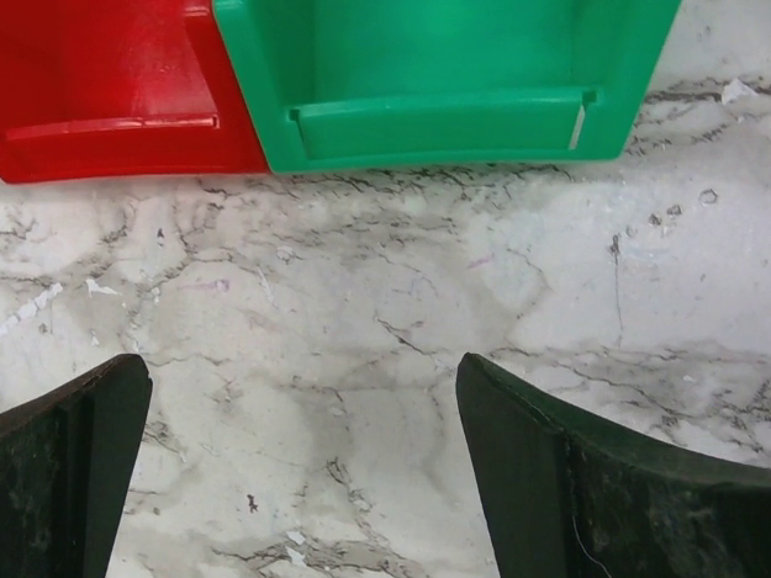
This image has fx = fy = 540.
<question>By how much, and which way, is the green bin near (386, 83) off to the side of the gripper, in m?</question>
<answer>Probably 0.033 meters to the right.</answer>
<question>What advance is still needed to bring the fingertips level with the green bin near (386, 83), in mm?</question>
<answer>122 millimeters in the pointing direction.</answer>
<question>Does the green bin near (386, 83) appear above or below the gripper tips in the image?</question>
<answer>The green bin near (386, 83) appears above the gripper tips in the image.</answer>
